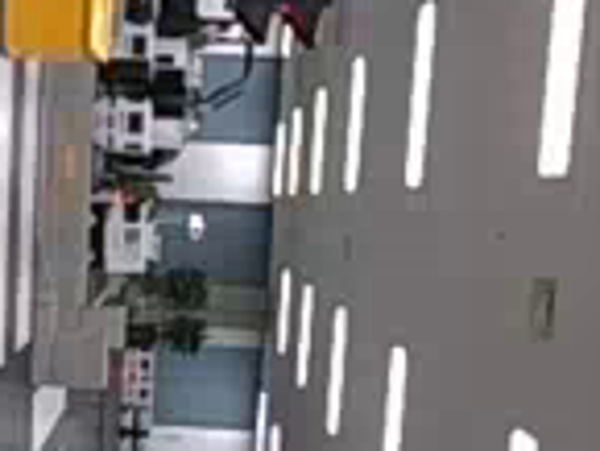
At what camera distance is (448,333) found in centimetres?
551.4

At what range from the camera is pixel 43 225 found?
648.2 cm

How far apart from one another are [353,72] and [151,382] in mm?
5872

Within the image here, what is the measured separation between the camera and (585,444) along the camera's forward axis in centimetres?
371.5

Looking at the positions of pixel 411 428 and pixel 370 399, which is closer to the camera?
pixel 411 428

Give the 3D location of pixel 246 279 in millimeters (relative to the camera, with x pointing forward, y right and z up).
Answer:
(12658, -782, -762)

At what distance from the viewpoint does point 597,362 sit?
369.2cm

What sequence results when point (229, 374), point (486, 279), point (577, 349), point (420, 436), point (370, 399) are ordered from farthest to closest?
point (229, 374)
point (370, 399)
point (420, 436)
point (486, 279)
point (577, 349)

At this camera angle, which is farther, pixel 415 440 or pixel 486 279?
pixel 415 440

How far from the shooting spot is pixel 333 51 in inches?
401.54

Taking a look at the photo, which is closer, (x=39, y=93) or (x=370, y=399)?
(x=39, y=93)

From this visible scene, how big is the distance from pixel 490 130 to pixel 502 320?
1.083 m

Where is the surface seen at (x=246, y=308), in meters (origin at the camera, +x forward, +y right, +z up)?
(12.639, -0.780, -1.168)

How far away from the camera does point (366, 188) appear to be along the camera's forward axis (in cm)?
824.1

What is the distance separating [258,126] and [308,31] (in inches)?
234.44

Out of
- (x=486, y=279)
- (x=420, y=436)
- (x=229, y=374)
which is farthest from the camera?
(x=229, y=374)

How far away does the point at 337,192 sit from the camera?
31.189 ft

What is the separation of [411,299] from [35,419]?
2.887m

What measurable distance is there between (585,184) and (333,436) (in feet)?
16.637

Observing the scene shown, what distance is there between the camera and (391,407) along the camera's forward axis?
6.601 metres

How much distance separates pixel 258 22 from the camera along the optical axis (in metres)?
6.495

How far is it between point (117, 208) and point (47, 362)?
9.112 ft

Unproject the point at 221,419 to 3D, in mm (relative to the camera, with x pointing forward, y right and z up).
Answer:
(12702, -1130, -2786)
